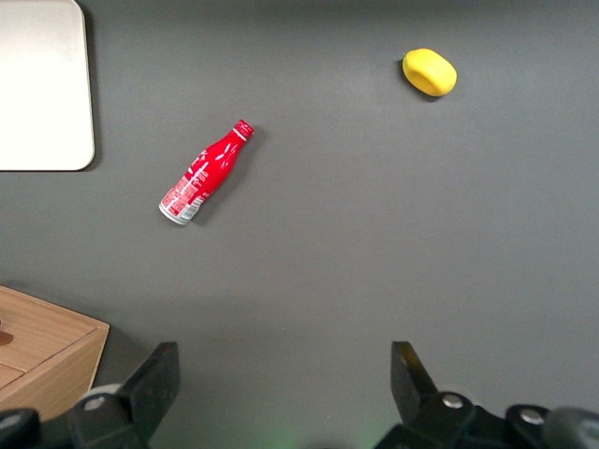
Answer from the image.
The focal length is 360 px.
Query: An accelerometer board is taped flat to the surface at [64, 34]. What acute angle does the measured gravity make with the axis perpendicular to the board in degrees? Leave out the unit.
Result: 1
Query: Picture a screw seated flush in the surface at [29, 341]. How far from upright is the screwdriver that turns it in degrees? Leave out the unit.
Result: 88
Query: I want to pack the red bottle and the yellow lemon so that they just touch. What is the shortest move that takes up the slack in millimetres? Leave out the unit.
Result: 243
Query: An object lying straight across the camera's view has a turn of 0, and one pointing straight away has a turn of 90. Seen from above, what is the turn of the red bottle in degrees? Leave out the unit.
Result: 48
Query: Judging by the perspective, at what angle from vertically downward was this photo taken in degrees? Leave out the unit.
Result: 7
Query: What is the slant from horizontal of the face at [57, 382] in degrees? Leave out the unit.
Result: 87
